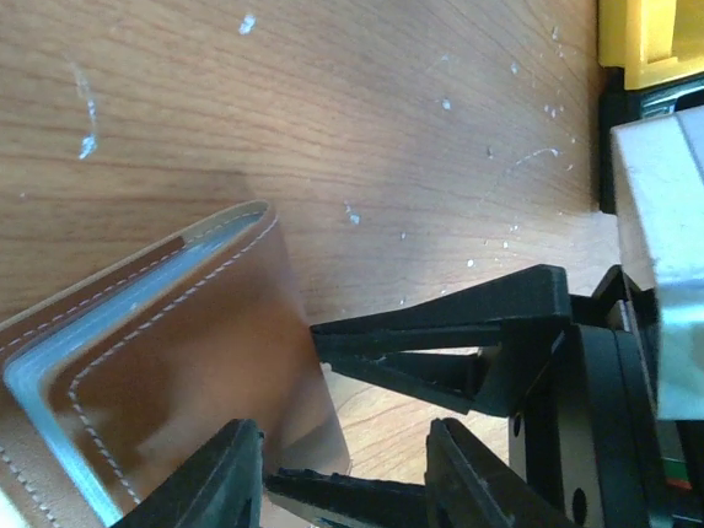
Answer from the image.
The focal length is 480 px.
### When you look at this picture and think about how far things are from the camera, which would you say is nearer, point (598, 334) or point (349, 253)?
Point (598, 334).

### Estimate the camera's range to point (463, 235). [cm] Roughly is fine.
23 cm.

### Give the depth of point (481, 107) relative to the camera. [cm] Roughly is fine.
23 cm.

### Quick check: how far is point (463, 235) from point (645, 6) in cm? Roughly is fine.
19 cm.

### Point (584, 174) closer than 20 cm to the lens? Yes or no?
No.

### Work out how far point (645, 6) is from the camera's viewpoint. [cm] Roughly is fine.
29 cm.

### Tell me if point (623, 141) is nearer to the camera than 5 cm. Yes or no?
No.

